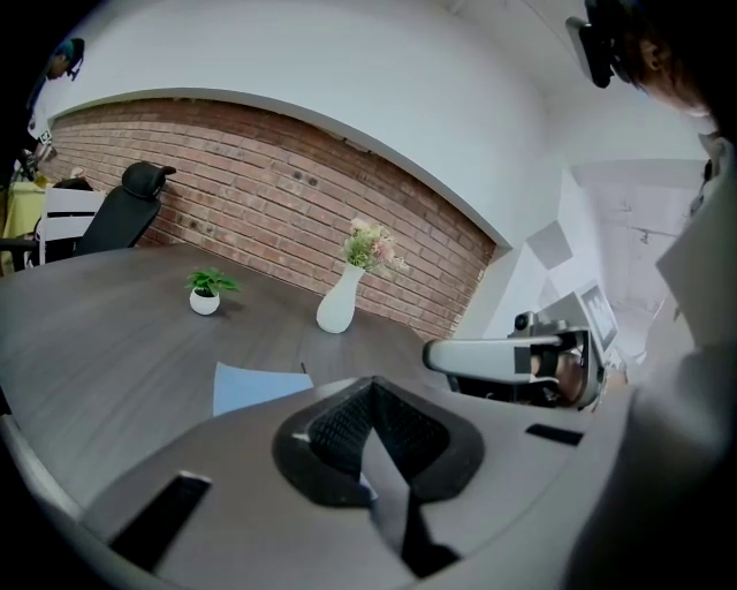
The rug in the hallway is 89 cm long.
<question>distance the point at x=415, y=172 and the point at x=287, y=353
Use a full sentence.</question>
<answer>A string stretched from the point at x=415, y=172 to the point at x=287, y=353 would measure 80.1 centimeters.</answer>
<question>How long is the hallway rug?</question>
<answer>89 cm</answer>
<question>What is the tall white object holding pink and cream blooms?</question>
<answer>Vase</answer>
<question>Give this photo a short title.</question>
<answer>Tabletop by a brick wall</answer>
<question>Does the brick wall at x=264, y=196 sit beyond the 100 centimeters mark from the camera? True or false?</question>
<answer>false</answer>
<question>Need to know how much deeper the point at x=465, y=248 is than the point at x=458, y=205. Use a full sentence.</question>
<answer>The point at x=465, y=248 is farther from the camera than the point at x=458, y=205 by 15.6 centimeters.</answer>
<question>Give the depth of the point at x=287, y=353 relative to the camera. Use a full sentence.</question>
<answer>Relative to the camera, the point at x=287, y=353 sits at a depth of 31.9 centimeters.</answer>
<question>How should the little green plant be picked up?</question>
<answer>Grip its round white pot gently and keep it upright, without squeezing the leaves.</answer>
